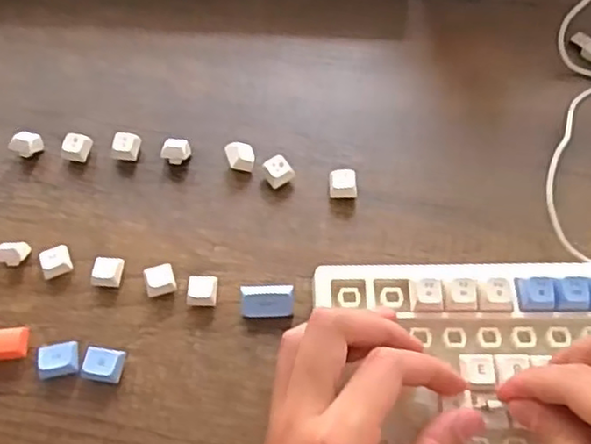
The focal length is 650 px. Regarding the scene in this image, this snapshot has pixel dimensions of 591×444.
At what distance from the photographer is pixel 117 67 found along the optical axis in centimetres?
50.8

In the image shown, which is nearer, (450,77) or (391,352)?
(391,352)

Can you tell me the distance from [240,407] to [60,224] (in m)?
0.17

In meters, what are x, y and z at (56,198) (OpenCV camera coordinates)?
(-0.166, -0.016, 0.444)

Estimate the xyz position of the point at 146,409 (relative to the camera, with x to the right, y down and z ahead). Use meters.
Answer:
(-0.085, 0.106, 0.377)

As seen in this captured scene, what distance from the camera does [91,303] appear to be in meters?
0.41

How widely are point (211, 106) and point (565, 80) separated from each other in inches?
10.53

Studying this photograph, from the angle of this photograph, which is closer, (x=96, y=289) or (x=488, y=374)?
(x=488, y=374)

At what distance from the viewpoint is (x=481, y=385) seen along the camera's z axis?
1.169ft

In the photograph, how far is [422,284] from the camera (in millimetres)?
373

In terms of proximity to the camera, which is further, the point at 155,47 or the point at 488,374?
the point at 155,47

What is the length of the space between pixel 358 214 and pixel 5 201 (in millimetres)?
245

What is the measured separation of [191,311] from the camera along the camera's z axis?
0.41 metres

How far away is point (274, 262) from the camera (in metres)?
0.42

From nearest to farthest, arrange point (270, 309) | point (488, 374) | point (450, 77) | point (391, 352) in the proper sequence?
point (391, 352) < point (488, 374) < point (270, 309) < point (450, 77)

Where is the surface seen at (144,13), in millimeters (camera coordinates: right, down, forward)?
(-129, -177, 535)

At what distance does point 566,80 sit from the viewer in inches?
19.46

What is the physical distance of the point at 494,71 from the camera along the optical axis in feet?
1.65

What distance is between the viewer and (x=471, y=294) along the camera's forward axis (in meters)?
0.37

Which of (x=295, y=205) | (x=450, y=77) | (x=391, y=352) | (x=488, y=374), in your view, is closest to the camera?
(x=391, y=352)

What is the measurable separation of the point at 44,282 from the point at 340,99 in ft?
0.81

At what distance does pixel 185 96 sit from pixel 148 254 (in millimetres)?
135
